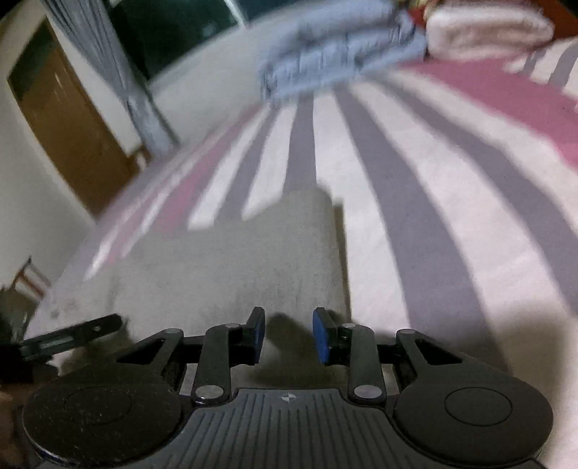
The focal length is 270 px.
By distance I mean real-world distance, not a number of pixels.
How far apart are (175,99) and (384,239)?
1.881 m

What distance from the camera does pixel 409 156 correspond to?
24.8 cm

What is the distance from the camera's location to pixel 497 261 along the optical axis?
129 millimetres

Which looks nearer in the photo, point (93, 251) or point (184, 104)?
point (93, 251)

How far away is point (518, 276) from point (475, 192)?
8.5cm

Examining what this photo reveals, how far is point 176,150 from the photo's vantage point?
47.19 inches

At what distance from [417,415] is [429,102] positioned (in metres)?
0.439

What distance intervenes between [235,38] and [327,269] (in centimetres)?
177.0

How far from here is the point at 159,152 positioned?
1.617 meters

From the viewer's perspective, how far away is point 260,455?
39mm

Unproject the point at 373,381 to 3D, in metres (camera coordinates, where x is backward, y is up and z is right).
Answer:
(-0.061, -0.033, 0.022)

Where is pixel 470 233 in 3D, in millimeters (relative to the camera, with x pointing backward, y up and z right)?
(-152, 12, 125)

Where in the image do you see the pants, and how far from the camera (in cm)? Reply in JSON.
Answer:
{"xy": [231, 267], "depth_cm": 21.6}

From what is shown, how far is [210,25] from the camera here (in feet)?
4.054

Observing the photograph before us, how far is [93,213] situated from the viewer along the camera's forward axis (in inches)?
81.00

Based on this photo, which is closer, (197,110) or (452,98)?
(452,98)

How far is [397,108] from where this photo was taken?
14.09 inches

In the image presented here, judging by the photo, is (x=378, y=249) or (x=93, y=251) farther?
(x=93, y=251)
